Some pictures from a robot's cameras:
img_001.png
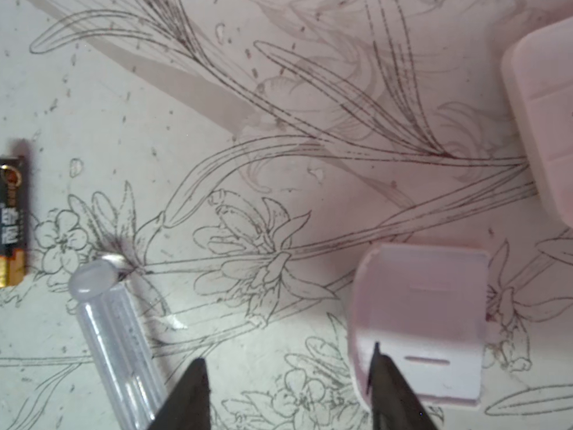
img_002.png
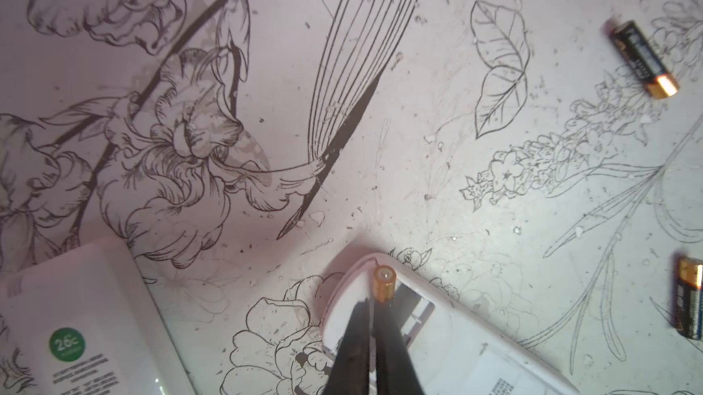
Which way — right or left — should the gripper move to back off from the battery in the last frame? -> left
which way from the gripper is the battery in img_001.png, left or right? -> left
